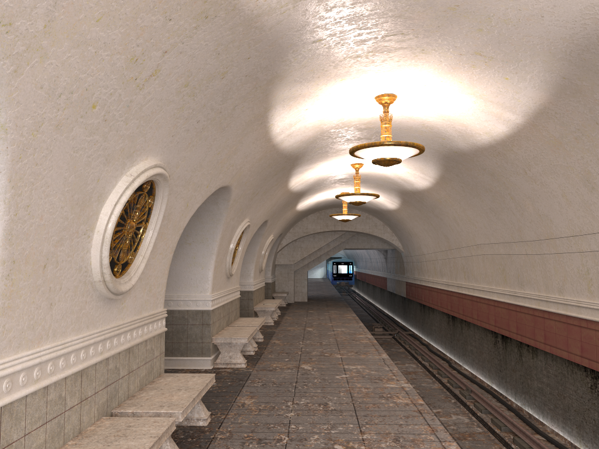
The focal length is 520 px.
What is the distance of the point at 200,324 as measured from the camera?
870 centimetres

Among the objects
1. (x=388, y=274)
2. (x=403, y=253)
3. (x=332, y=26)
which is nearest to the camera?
(x=332, y=26)

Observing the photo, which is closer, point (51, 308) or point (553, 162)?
point (51, 308)

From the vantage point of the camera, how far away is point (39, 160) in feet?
9.37

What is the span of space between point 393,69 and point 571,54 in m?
1.90

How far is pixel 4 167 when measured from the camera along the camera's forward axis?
2.61m

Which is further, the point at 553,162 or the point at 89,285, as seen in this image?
the point at 553,162

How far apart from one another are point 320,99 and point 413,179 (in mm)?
6070

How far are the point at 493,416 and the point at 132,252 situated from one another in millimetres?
7643

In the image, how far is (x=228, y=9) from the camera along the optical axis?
11.6 feet

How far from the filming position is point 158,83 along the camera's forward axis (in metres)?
3.62

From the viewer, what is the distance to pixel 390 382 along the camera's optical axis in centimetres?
765

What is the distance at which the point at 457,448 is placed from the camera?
194 inches

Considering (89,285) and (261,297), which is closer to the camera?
(89,285)

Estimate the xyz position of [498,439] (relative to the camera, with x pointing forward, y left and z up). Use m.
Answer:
(8.45, -3.24, -3.51)

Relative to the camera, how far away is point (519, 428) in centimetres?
811

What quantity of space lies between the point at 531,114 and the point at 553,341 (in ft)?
13.4

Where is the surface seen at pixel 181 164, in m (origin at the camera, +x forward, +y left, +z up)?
(5.07, 1.16, 0.59)

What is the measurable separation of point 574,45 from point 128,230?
4.24m

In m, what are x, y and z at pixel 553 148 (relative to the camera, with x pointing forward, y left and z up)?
(6.53, -3.20, 0.95)

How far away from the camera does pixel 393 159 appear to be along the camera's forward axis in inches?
267

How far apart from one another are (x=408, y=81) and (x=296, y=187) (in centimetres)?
643

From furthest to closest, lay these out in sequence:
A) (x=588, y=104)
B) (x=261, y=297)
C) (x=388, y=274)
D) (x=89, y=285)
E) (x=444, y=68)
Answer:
1. (x=388, y=274)
2. (x=261, y=297)
3. (x=444, y=68)
4. (x=588, y=104)
5. (x=89, y=285)
